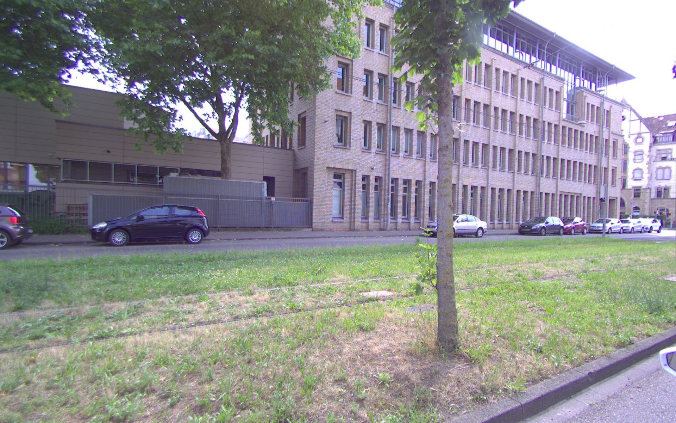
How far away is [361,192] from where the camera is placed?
23.9m

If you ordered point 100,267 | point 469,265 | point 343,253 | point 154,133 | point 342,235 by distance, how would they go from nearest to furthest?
point 100,267 < point 469,265 < point 343,253 < point 154,133 < point 342,235

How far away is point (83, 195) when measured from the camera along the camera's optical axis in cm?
1788

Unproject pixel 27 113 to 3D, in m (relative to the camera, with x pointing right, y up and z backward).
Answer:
(-18.03, 5.55, -19.98)

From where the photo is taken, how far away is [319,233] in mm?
18772

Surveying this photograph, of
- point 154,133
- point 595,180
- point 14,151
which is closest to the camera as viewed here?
point 154,133

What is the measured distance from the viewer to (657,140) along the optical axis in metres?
68.2

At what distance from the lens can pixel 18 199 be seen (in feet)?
54.8

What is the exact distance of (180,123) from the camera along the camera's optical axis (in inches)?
533

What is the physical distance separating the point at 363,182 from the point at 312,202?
4.40m

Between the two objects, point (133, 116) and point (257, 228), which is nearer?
point (133, 116)

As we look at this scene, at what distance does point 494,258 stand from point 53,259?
11.2m

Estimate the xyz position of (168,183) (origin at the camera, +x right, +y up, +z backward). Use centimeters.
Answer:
(-854, 147, -1722)

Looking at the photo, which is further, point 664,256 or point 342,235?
point 342,235

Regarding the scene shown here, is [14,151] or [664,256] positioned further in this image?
[14,151]

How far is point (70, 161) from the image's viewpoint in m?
20.9

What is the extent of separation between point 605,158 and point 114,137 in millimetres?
49741

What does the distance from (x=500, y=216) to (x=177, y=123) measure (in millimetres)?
27734

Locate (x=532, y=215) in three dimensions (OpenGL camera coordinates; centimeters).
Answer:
(1568, -12, -2826)

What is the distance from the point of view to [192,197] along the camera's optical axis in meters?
17.7

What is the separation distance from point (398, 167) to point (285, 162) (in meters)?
8.03

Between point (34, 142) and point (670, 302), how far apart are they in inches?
1097

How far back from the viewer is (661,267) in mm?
9420
